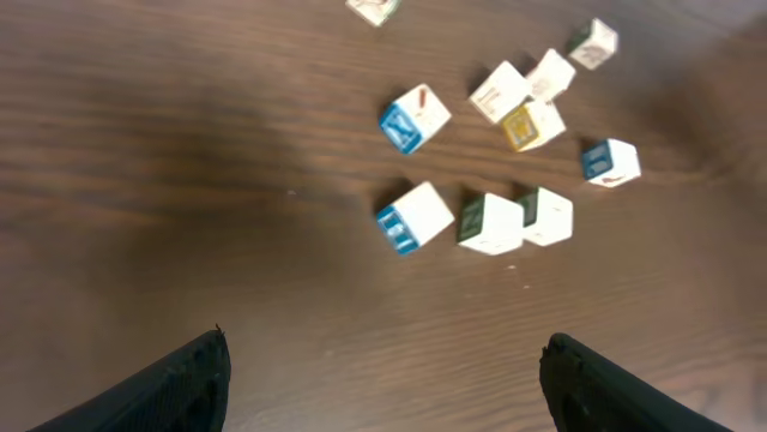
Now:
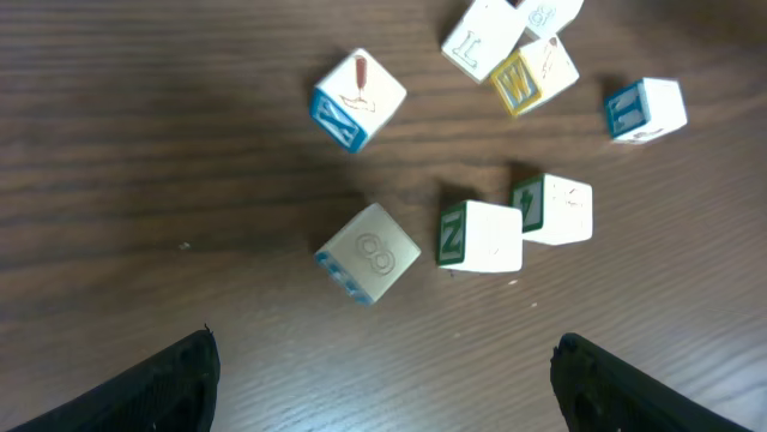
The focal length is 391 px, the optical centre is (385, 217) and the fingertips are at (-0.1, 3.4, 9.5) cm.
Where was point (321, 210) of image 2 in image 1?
[382, 188]
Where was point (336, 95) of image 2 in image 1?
[406, 108]
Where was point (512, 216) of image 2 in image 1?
[516, 210]
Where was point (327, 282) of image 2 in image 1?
[381, 238]
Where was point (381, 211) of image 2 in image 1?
[430, 187]
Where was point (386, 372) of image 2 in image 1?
[415, 312]
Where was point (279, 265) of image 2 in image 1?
[350, 220]
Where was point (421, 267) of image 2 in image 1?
[446, 241]
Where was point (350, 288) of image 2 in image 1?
[400, 241]
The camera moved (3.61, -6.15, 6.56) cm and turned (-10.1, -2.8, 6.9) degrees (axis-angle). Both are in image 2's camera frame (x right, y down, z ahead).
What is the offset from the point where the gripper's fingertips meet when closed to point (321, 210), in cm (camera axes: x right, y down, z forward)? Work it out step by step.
Match in image 1: (382, 188)
Lens distortion: small
Without the rotation = (382, 188) rotated by (10.1, 2.8, -6.9) degrees = (394, 117)
Shift in y = 117 - 210 = -93 px
Pixels from centre = 117 - 217 = -100 px
Depth = (focal length * move down - pixels from centre * move ahead) / shift = (391 * (-6.15) - (-100) * 6.56) / (-93) = (-2404.65 - (-656)) / (-93) = -1748.65 / (-93) = 18.8 cm
Right of the camera = (x - centre x) * depth / focal length = (321 - 385) * 18.8 / 391 = -3.1 cm
Down from the camera = (y - centre y) * depth / focal length = (210 - 217) * 18.8 / 391 = -0.3 cm
From the fingertips = (right, down, depth) - fingertips = (-3.1, -0.3, 18.8) - (-0.1, 3.4, 9.5) = (-3.0, -3.7, 9.3) cm
If I closed now, would that point be between the fingertips? no
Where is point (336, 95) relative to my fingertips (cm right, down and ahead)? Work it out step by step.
Match in image 1: (406, 108)
Lens distortion: small
Without the rotation = (406, 108) rotated by (10.1, 2.8, -6.9) degrees = (409, 26)
Shift in x = 409 - 336 = 73 px
Pixels from centre = 409 - 385 = 24 px
Depth = (focal length * move right - pixels from centre * move ahead) / shift = (391 * 3.61 - 24 * 6.56) / 73 = (1411.51 - 157.44) / 73 = 1254.07 / 73 = 17.2 cm
Right of the camera = (x - centre x) * depth / focal length = (336 - 385) * 17.2 / 391 = -2.2 cm
Down from the camera = (y - centre y) * depth / focal length = (95 - 217) * 17.2 / 391 = -5.4 cm
From the fingertips = (right, down, depth) - fingertips = (-2.2, -5.4, 17.2) - (-0.1, 3.4, 9.5) = (-2.1, -8.8, 7.7) cm
If I closed now, would that point be between the fingertips? no
